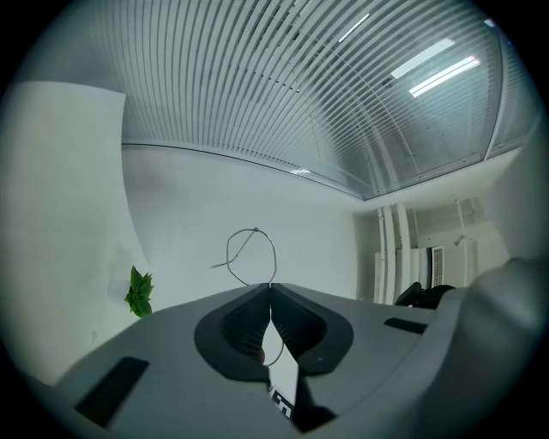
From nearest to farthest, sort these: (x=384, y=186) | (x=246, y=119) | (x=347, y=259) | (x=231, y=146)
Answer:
(x=246, y=119)
(x=231, y=146)
(x=384, y=186)
(x=347, y=259)

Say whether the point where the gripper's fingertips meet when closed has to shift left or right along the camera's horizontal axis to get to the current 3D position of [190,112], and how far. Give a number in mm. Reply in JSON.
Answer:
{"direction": "left", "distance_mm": 304}

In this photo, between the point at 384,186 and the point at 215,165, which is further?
the point at 384,186

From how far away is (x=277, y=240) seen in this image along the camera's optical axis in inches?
31.39

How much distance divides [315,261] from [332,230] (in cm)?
30.6

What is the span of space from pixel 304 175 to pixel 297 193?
0.147 metres

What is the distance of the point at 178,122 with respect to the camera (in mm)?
350

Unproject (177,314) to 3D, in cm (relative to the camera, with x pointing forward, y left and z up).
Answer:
(5.1, 5.4, -5.3)

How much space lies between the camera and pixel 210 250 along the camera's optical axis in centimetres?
63.8

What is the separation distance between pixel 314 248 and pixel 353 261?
0.518 m

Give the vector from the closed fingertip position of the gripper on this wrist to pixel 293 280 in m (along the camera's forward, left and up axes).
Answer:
(0.684, -0.112, -0.354)

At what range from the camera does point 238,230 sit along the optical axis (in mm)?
715

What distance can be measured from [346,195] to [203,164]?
971 mm

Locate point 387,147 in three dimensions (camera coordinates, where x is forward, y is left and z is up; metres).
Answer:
(0.437, -0.511, 0.328)

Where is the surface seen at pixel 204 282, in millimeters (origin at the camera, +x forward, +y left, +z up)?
(596, 375, -340)

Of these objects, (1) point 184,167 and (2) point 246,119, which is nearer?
(2) point 246,119

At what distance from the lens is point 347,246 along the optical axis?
106.1 centimetres

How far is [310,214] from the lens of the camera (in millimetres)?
935

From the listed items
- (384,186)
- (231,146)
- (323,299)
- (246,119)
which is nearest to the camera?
(323,299)

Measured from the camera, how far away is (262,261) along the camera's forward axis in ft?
2.421

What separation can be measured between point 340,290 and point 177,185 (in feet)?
4.612

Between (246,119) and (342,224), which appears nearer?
(246,119)

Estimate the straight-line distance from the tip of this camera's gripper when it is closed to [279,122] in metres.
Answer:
0.501

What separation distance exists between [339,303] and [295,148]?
60.6 centimetres

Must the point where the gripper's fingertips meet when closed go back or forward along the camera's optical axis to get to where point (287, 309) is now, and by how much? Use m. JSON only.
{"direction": "back", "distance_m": 0.030}

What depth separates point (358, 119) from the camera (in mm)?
347

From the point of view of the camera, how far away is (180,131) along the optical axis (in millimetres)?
394
